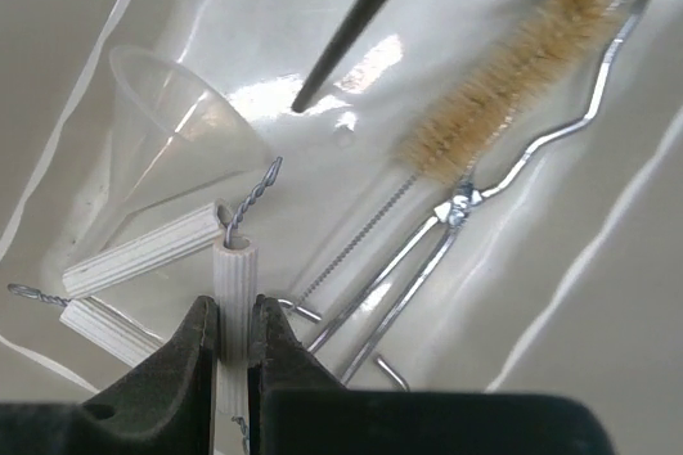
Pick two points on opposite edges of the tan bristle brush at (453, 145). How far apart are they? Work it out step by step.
Actual span ≈ 2.6 cm
Opposite edges: (426, 116), (471, 164)
Span in the image = √((471 − 426)² + (164 − 116)²) = 66 px
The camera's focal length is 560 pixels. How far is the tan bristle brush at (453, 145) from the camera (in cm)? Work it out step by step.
Depth = focal length × actual span / span in the image = 560 × 2.6 / 66 = 22.1 cm
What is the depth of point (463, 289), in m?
0.234
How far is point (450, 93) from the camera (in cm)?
21.8
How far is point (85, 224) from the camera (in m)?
0.231
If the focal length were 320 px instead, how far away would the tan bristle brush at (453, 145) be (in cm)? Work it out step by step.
Depth = focal length × actual span / span in the image = 320 × 2.6 / 66 = 12.6 cm
